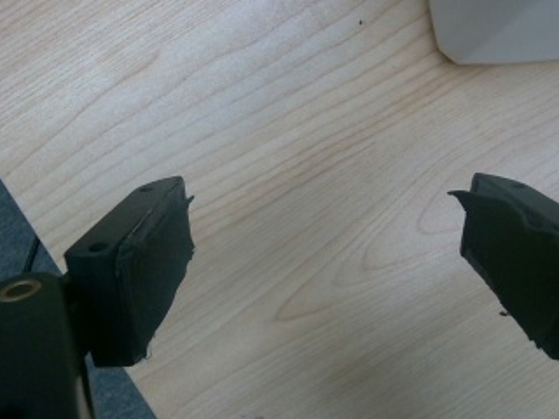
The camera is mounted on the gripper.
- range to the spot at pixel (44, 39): 0.18 meters
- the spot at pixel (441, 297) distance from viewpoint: 0.17 meters
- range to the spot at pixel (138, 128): 0.18 meters
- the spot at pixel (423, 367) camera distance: 0.18 meters
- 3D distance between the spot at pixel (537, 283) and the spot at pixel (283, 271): 0.11 meters
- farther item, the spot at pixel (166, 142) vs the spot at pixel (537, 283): The spot at pixel (166, 142)
